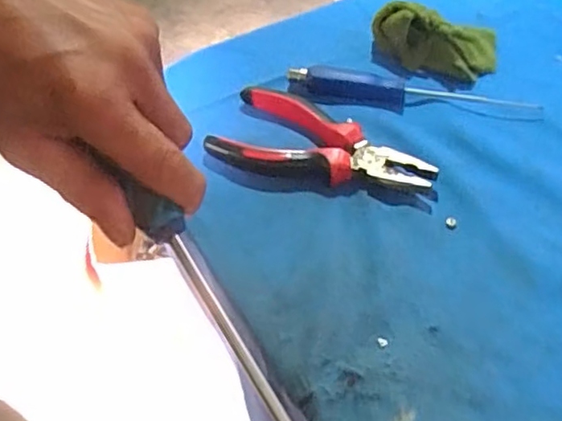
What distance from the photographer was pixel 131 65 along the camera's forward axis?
26.9 cm

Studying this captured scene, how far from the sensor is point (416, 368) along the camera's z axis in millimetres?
348

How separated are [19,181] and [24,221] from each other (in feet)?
0.294

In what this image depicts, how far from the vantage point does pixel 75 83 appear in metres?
0.260

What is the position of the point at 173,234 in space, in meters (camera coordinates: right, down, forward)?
(-0.049, 0.010, 0.305)

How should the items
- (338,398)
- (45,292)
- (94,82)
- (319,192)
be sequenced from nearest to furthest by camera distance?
(94,82), (338,398), (319,192), (45,292)

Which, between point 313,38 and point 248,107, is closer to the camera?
point 248,107

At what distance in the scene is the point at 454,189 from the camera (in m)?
0.428

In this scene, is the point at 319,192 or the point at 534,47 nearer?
the point at 319,192

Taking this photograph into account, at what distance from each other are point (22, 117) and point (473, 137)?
0.310m

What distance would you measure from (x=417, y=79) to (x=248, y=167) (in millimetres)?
163

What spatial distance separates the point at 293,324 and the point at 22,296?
1239mm

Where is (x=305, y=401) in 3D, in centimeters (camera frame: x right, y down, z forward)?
(1.4, 9.7, 34.2)

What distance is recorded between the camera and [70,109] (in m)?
0.267

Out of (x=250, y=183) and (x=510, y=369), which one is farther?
(x=250, y=183)

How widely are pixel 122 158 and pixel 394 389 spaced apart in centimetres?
18.1

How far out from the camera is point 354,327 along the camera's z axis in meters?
0.366

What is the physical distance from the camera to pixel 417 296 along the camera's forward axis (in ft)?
1.235

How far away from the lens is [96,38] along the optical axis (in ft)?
0.881

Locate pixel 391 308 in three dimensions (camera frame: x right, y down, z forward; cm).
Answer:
(6.4, 5.5, 37.3)

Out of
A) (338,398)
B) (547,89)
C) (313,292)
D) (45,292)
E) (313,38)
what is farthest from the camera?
(45,292)

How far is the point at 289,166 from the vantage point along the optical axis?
1.441 feet

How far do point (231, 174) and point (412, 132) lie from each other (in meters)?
0.135
